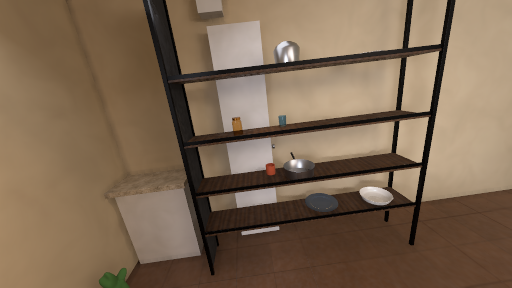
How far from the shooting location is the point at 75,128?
59.31 inches

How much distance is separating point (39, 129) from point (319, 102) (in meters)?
2.262

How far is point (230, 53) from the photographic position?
1.630 metres

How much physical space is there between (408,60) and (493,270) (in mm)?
1976

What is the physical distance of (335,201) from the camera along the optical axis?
188.0 centimetres

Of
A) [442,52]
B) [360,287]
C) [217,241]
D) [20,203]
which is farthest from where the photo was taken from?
[217,241]

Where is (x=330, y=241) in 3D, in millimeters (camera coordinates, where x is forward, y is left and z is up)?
(1998, -801, -1048)

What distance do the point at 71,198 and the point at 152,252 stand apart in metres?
0.977

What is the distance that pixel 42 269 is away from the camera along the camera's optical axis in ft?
3.811

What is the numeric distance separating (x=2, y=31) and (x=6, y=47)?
3.64 inches

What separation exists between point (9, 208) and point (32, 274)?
424mm

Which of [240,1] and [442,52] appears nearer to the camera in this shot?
[442,52]

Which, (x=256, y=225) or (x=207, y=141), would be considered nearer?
(x=207, y=141)

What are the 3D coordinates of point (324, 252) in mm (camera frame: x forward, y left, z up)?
(1880, -693, -1098)

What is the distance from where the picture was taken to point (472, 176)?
2.356 m

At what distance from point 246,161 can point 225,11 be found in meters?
1.406

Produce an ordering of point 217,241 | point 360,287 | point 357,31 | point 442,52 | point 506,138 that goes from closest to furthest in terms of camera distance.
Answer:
point 442,52 → point 360,287 → point 357,31 → point 217,241 → point 506,138

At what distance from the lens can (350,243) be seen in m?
1.945

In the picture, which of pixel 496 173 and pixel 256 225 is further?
pixel 496 173

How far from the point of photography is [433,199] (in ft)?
7.940

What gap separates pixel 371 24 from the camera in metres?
1.774

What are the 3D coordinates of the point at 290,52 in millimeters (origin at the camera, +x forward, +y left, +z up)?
(1323, -246, 651)

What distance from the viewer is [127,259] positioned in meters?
1.888
